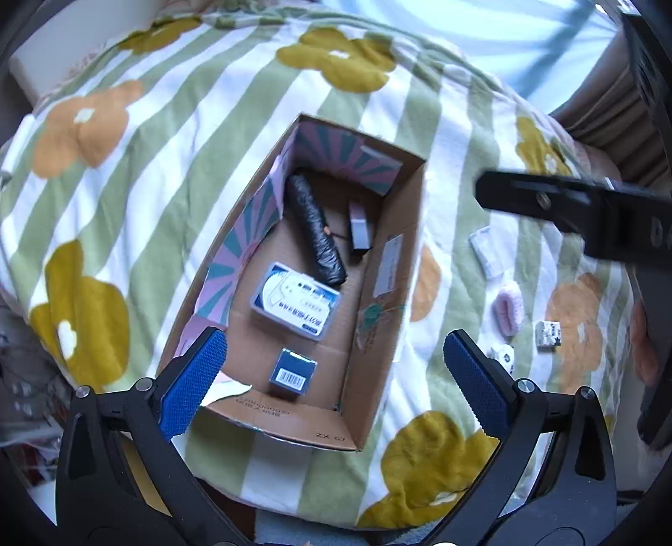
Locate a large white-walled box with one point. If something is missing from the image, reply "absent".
absent
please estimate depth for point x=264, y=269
Close to 12.1in.
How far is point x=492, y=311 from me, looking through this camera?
Estimated at 12.6in.
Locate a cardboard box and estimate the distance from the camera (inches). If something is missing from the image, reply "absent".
x=373, y=268, 11.8in
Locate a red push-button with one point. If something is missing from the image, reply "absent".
absent
